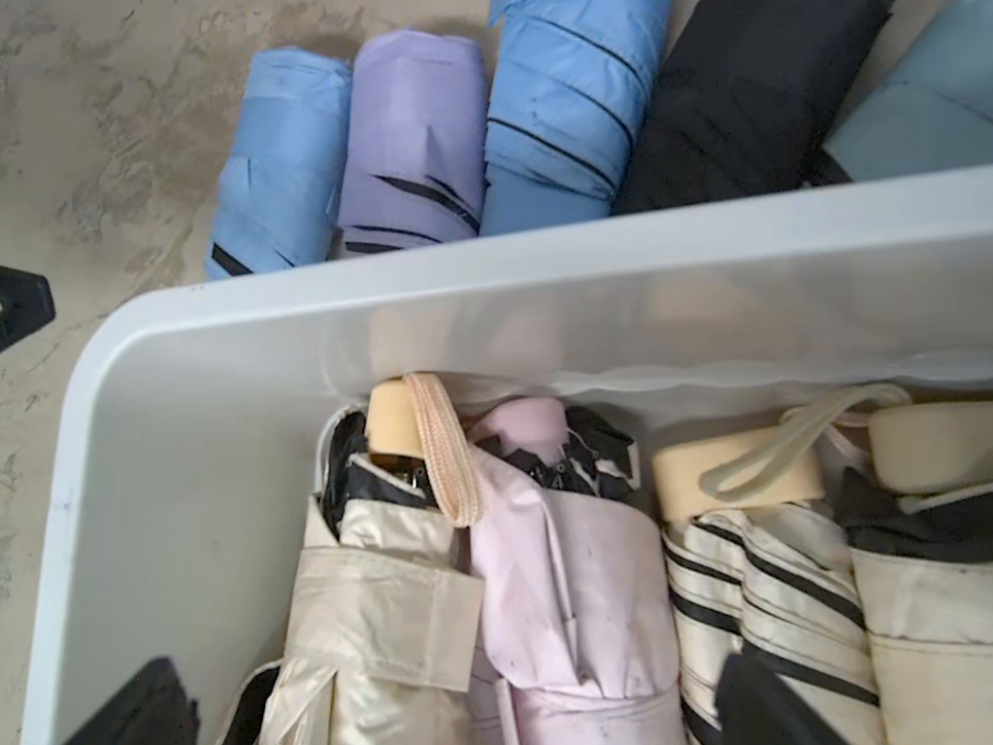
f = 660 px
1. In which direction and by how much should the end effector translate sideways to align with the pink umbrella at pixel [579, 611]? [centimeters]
right 3.7
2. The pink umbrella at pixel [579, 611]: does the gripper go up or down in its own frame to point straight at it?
down
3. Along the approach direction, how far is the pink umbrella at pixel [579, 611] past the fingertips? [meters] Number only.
0.079
